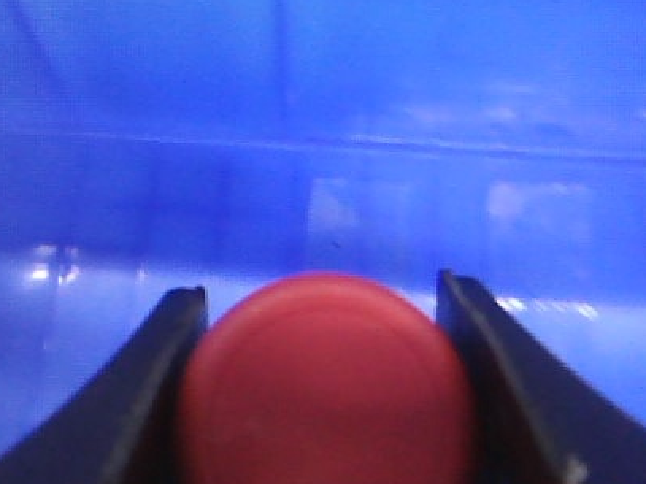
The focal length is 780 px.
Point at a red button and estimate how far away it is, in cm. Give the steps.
Position in the image: (329, 416)
Edge pixels: (180, 399), (472, 399)
Size in pixels = 472 - 180 = 292 px
Real size ≈ 3.3 cm
Depth = focal length × real size / size in pixels = 780 × 3.3 / 292 = 8.8 cm
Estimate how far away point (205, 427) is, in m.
0.085
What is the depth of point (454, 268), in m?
0.229
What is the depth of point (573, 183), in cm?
23.1
